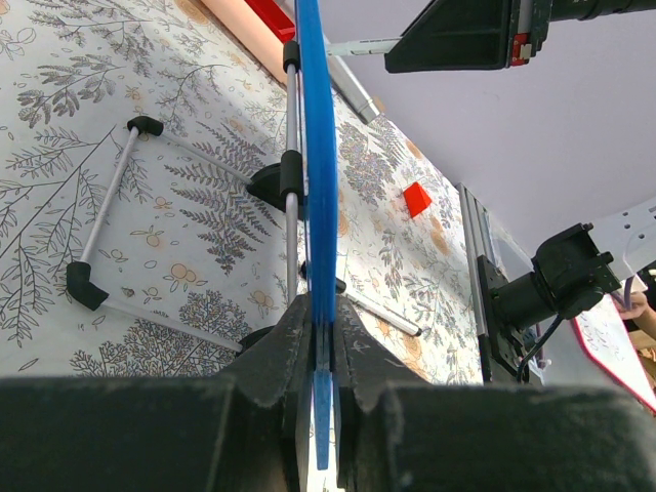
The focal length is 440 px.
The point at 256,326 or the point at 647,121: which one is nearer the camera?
The point at 256,326

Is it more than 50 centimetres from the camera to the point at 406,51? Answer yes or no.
No

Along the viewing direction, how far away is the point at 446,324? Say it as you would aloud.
Forty-eight centimetres

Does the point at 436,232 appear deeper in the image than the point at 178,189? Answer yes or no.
Yes

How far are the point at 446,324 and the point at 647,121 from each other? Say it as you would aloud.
Fifty-five centimetres

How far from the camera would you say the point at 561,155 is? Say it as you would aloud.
Seventy-eight centimetres

